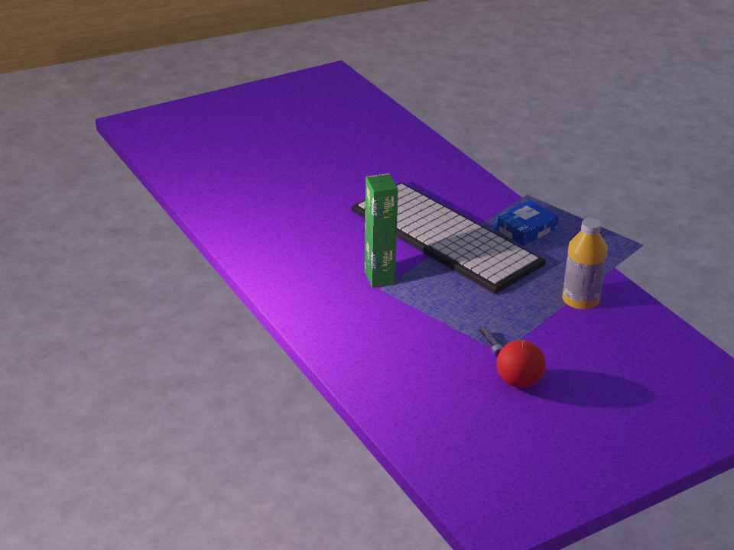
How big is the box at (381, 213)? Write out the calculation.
Real size: about 19.7 cm
Edge pixels: (380, 286), (382, 174)
Size in pixels = sqrt((382 - 380)^2 + (286 - 174)^2) = 112 px
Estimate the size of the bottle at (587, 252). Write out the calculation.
Real size: about 15.6 cm
Edge pixels: (579, 308), (592, 218)
Size in pixels = sqrt((592 - 579)^2 + (308 - 218)^2) = 91 px
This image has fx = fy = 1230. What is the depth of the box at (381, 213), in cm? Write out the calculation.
Depth = focal length * real size / size in pixels = 1230 * 19.7 / 112 = 216.3 cm
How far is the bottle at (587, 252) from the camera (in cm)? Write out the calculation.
Depth = focal length * real size / size in pixels = 1230 * 15.6 / 91 = 210.9 cm
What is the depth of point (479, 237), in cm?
218.7
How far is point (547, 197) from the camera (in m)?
3.90
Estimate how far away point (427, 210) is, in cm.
225.8
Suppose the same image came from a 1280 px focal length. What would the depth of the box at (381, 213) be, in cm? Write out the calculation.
Depth = focal length * real size / size in pixels = 1280 * 19.7 / 112 = 225.1 cm
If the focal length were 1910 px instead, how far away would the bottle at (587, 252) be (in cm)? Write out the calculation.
Depth = focal length * real size / size in pixels = 1910 * 15.6 / 91 = 327.4 cm
